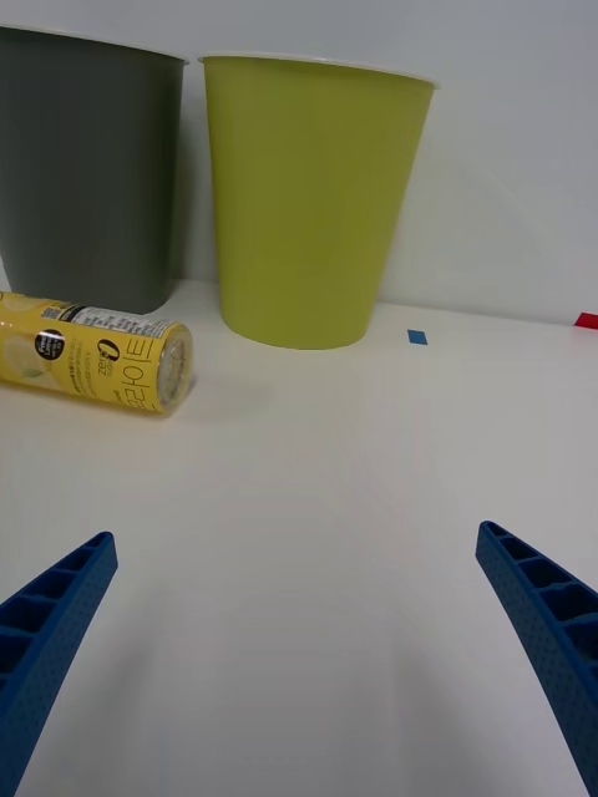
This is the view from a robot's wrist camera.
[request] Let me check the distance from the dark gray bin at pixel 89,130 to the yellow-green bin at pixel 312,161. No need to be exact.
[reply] Looks like 18 cm.
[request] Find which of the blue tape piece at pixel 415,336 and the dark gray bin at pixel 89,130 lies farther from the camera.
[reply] The blue tape piece is farther.
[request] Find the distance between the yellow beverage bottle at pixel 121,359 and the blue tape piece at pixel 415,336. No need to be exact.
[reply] Straight line: 32 cm.
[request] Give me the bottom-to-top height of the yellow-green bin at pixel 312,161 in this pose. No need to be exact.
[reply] Its top is 22 cm up.
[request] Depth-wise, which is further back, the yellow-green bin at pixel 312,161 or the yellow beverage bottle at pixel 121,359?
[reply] The yellow-green bin is the more distant one.
